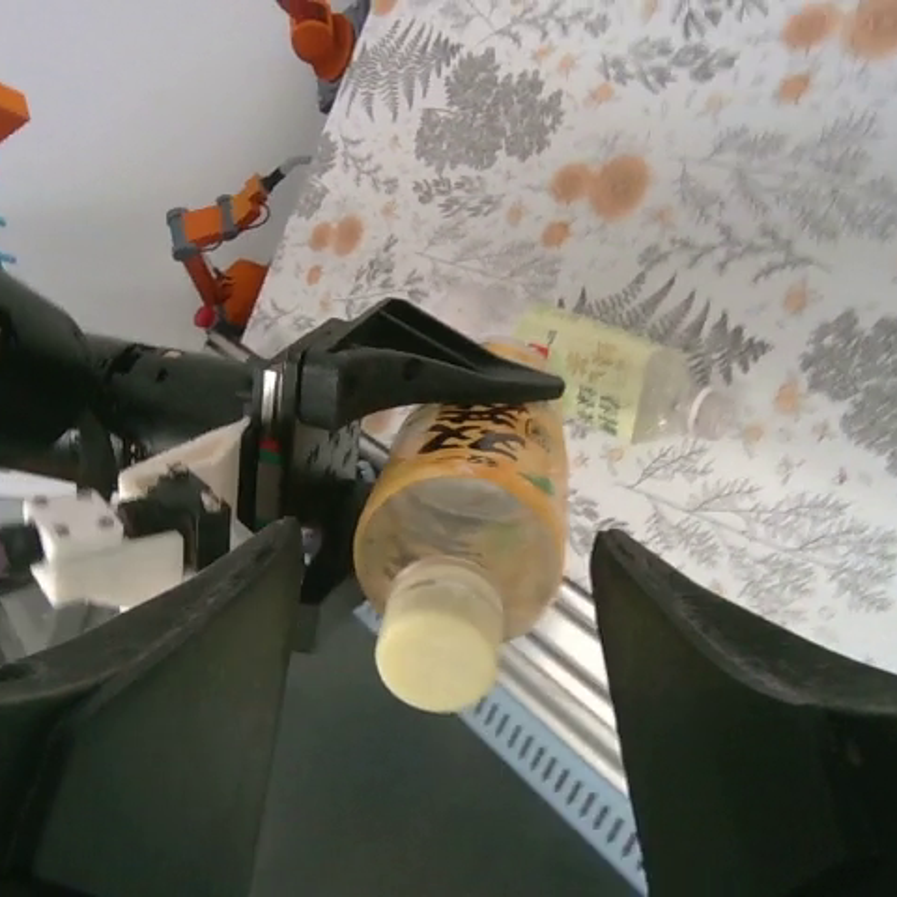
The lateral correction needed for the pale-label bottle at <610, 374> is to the right.
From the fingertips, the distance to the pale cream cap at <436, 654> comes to thirty-six millimetres.
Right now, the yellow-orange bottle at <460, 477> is fifty-two millimetres from the gripper tips.
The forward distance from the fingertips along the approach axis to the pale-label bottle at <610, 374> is two hundred thirty-two millimetres.
